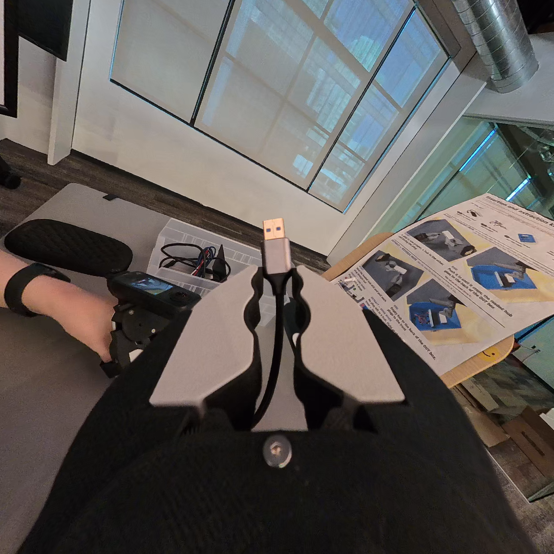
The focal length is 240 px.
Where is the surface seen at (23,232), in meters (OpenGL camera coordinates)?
(-0.459, 0.078, -0.449)

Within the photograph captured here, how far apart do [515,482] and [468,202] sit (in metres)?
2.634

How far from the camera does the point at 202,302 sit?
100 millimetres

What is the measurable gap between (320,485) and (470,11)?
335.1cm

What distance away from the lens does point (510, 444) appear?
2262mm

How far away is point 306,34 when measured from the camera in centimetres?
239.2

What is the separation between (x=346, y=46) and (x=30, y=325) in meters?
3.430

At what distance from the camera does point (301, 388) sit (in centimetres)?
7.3

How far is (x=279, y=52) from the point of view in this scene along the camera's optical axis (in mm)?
2416

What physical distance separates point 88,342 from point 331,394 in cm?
35.7

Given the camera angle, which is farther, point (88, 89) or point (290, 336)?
point (88, 89)

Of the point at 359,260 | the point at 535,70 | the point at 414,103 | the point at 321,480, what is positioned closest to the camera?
the point at 321,480

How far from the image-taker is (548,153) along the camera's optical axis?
3.104m

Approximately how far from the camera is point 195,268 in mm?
590

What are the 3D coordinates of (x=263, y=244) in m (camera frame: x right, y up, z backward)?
(-0.008, 0.017, -0.133)

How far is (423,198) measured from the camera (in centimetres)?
391.9

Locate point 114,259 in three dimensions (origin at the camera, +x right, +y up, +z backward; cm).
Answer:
(-33.7, 3.3, -50.8)

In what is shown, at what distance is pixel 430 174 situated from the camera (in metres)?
3.190

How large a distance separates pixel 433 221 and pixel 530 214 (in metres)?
0.159

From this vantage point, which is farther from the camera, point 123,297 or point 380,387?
point 123,297

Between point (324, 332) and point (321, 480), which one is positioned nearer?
point (321, 480)

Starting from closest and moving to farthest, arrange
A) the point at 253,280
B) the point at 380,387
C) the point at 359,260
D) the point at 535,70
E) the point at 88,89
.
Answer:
1. the point at 380,387
2. the point at 253,280
3. the point at 359,260
4. the point at 88,89
5. the point at 535,70

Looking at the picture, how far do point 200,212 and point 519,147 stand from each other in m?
4.827
